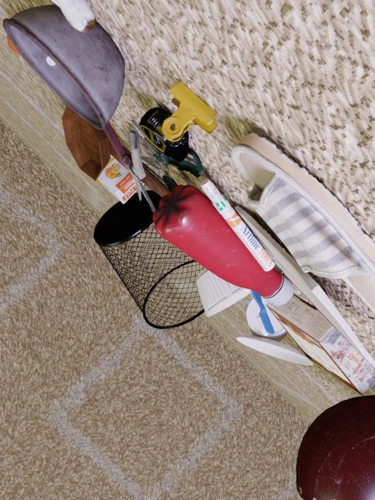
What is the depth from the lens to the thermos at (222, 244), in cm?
84.3
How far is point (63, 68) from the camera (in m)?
0.644
